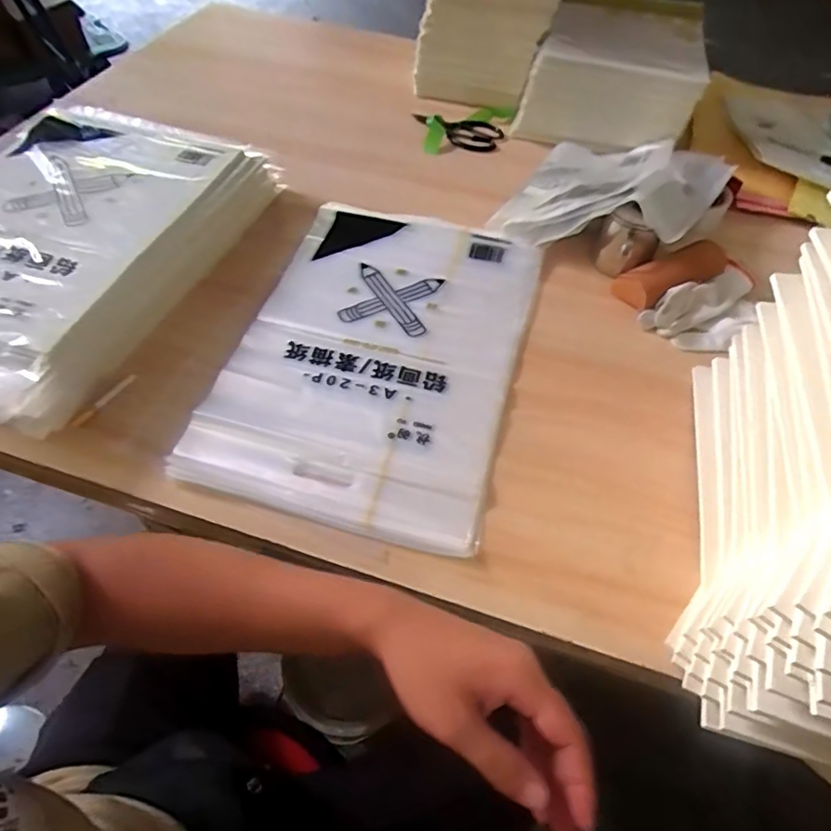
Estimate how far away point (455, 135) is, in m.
0.968
